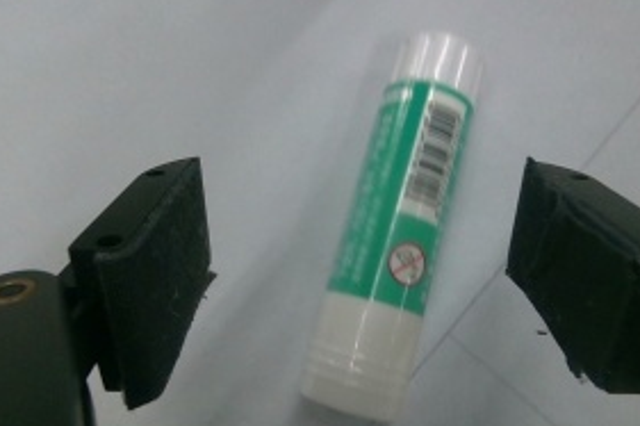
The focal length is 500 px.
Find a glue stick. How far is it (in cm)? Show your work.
Position in the image: (363, 347)
Endpoints: (345, 412), (452, 37)
Span in the image = √((452 - 345)² + (412 - 37)²) = 390 px
Actual span ≈ 9.5 cm
Depth = focal length × actual span / span in the image = 500 × 9.5 / 390 = 12.2 cm
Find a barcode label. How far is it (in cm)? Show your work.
Position in the image: (442, 119)
Endpoints: (422, 204), (448, 107)
Span in the image = √((448 - 422)² + (204 - 107)²) = 100 px
Actual span ≈ 2.6 cm
Depth = focal length × actual span / span in the image = 500 × 2.6 / 100 = 13.0 cm
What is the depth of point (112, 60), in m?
0.153
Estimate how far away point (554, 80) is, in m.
0.149
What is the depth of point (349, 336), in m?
0.113
